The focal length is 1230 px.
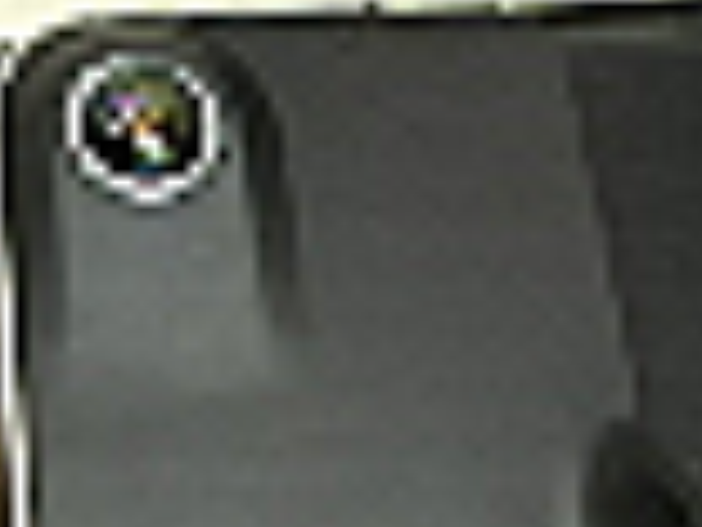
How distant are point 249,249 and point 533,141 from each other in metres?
0.124

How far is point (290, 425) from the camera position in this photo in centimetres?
44.9

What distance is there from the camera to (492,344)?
46.7cm

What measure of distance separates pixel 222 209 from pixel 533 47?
149mm

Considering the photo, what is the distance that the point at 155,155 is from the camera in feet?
1.549

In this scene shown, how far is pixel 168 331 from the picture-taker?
45.8cm

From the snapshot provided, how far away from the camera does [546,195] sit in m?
0.495

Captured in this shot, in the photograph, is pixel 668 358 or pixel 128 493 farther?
pixel 668 358

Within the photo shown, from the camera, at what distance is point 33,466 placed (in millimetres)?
432

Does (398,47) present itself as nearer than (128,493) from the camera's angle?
No

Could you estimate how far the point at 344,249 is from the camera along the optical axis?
18.78 inches

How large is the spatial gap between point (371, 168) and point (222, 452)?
0.414ft

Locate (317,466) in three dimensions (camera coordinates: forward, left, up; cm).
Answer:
(44.3, 1.2, -7.3)

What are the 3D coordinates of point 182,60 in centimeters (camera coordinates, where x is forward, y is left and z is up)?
(48.6, 6.0, 7.4)

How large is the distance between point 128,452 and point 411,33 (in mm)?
203

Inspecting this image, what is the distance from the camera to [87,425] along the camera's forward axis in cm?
44.1

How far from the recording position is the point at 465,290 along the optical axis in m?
0.475

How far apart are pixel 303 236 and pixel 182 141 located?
0.055 metres

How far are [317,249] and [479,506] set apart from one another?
0.377ft

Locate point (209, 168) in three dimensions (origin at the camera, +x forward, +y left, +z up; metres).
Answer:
(0.477, 0.050, 0.034)
